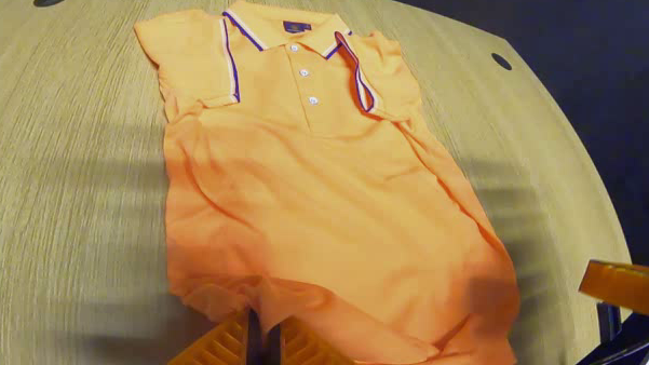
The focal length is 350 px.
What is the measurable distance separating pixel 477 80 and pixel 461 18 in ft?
0.910

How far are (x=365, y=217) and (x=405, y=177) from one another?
0.072m

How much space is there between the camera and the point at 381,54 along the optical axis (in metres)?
0.441

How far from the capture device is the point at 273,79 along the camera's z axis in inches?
14.01

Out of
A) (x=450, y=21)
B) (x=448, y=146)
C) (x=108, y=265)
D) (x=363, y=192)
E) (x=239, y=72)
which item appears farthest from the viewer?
(x=450, y=21)

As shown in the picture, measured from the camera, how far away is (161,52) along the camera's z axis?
0.325 meters

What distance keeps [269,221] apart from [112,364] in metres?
0.168

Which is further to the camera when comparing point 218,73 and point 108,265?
point 218,73

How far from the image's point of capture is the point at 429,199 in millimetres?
328

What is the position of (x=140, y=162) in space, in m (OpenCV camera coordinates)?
(-0.150, -0.018, 0.254)

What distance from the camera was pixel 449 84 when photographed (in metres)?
0.487

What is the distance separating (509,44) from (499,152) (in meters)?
0.561

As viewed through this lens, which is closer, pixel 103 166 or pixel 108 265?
pixel 108 265

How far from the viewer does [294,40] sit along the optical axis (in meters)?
0.410

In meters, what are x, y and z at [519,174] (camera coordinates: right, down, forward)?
(0.272, -0.010, 0.422)

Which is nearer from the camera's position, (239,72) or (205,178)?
(205,178)

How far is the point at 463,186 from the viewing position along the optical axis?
0.350 m

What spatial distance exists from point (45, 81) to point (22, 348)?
0.971 feet

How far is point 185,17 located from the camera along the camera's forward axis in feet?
1.216

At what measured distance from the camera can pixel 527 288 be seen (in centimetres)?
31.9

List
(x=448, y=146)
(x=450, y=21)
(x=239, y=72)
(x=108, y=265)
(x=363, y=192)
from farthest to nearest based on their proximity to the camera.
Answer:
(x=450, y=21) → (x=448, y=146) → (x=239, y=72) → (x=363, y=192) → (x=108, y=265)

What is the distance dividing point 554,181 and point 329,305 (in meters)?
0.460

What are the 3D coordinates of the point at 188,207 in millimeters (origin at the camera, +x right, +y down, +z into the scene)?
(-102, 22, 246)
